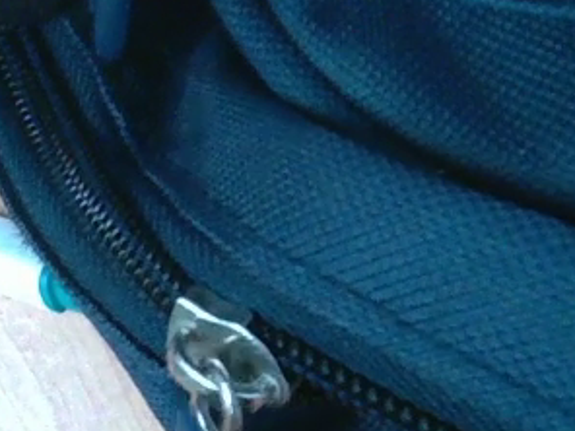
What is the distance between the camera and point (154, 195)? (in millimeters) Format: JSON
Answer: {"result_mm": 82}
Pick the farther one: point (531, 379) or point (80, 0). Format: JSON
Answer: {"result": "point (80, 0)"}
Say the depth of point (272, 237). (in millimeters) Format: JSON
Answer: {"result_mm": 74}
